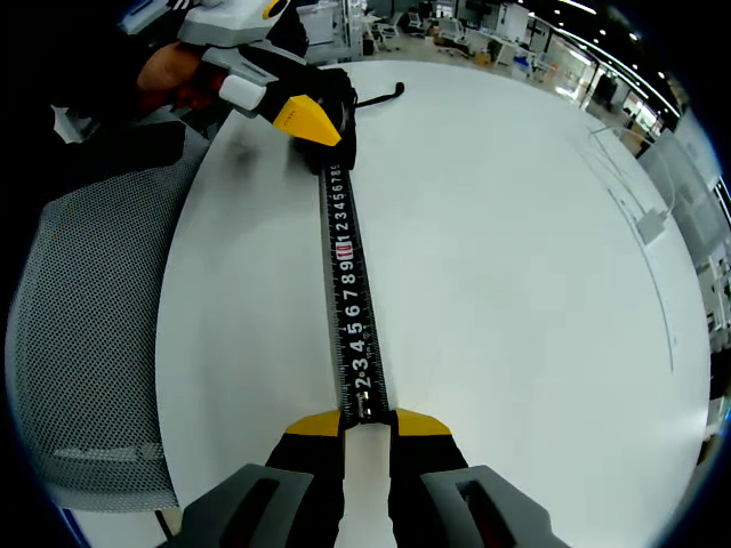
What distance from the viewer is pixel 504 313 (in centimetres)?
14.6

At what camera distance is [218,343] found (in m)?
0.145

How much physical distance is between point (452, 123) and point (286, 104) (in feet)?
0.644

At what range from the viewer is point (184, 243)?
17.9 cm

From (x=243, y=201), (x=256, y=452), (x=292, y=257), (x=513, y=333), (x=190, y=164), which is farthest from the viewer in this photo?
(x=190, y=164)

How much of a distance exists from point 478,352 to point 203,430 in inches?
7.73

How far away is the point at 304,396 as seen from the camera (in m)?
0.132

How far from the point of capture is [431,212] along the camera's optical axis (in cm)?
17.6

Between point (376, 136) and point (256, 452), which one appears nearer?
point (256, 452)

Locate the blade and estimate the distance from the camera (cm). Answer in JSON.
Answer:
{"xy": [348, 297], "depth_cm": 13.3}

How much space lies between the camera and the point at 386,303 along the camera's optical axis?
15.1cm

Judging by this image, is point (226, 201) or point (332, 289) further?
point (226, 201)

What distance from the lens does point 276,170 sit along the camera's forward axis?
20.3 cm

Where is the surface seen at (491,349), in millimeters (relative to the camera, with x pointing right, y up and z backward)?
(79, -38, -138)

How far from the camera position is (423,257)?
6.38 inches

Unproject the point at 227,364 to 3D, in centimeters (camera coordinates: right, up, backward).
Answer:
(-9.5, -5.0, -13.9)

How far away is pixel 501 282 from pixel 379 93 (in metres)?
0.303

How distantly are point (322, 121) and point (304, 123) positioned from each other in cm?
1.3
